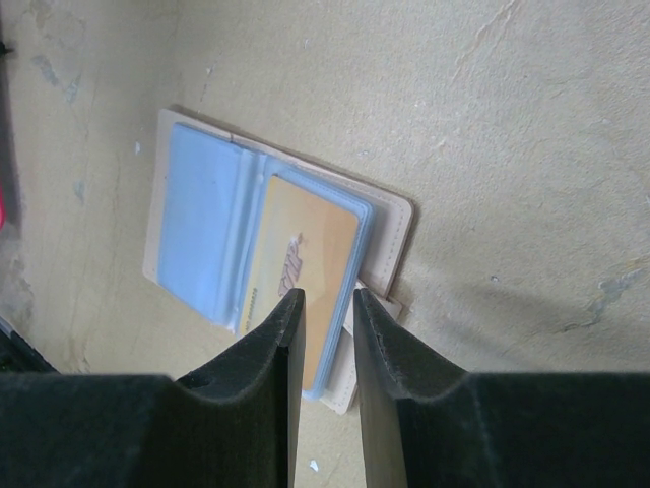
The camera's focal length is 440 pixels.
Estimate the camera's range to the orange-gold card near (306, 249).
19.2 cm from the camera.

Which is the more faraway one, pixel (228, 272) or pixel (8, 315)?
Pixel (8, 315) is further away.

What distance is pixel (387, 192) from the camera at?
Its depth is about 17.6 cm.

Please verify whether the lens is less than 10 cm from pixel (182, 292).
No.

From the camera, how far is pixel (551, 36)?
Close to 13.6 cm.

